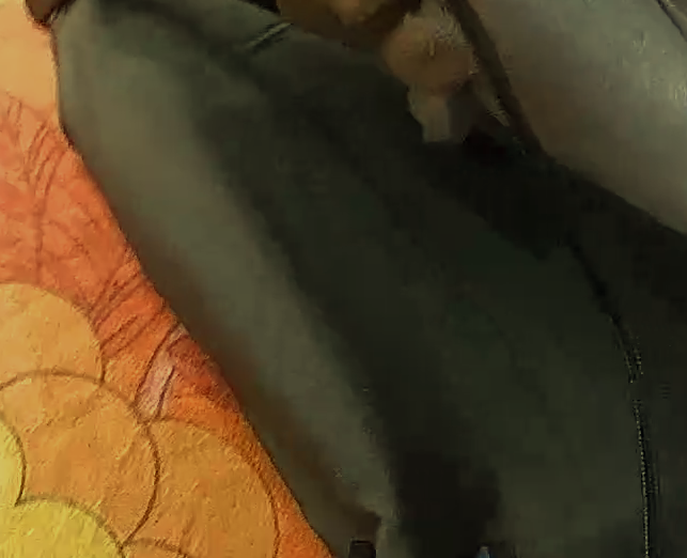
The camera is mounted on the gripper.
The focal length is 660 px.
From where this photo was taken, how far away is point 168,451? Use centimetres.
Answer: 13.4 cm
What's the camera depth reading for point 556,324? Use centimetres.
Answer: 15.2 cm
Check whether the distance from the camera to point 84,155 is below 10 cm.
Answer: No
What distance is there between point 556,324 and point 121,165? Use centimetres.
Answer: 11.9 cm
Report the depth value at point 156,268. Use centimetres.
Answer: 15.8 cm
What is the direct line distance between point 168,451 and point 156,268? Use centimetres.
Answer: 4.7 cm
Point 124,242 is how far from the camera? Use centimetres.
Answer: 16.9 cm
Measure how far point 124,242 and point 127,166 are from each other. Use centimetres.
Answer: 2.0 cm
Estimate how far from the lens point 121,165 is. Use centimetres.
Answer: 16.7 cm
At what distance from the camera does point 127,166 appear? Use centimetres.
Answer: 16.6 cm
